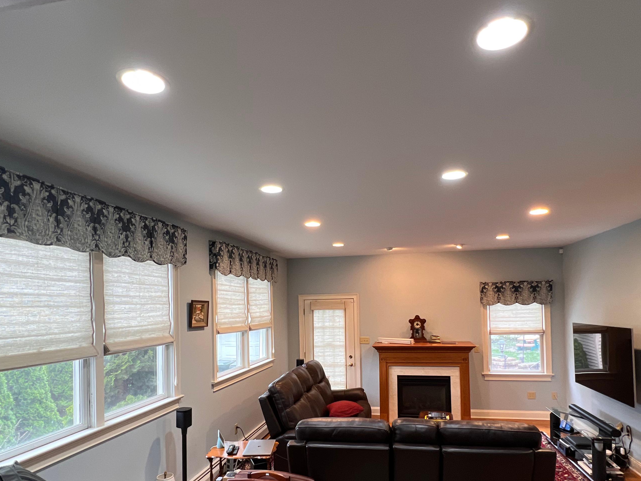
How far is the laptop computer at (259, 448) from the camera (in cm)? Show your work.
Opposite edges: (238, 454), (275, 440)
Actual size ≈ 27.6 cm
Size in pixels = sqrt((275 - 238)^2 + (454 - 440)^2) = 40 px
Focal length ≈ 410 px
Distance = focal length * actual size / size in pixels = 410 * 27.6 / 40 = 282.9 cm
